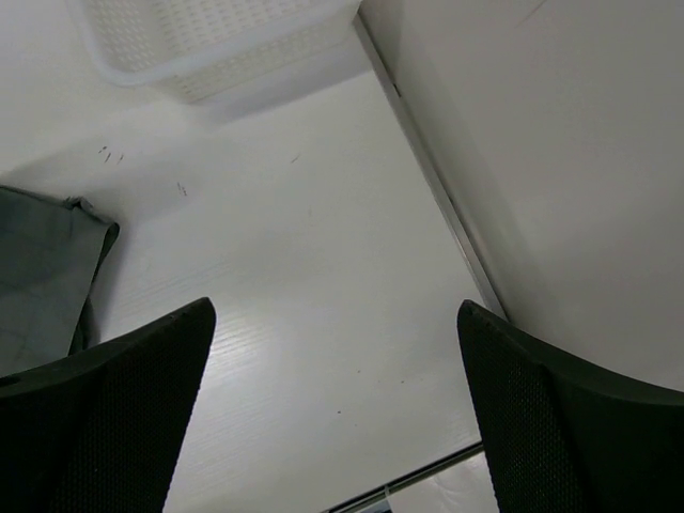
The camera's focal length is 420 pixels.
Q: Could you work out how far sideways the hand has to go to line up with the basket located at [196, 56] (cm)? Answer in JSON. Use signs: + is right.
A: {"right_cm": -12.2}
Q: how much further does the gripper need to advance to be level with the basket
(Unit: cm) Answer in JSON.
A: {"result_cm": 25.6}
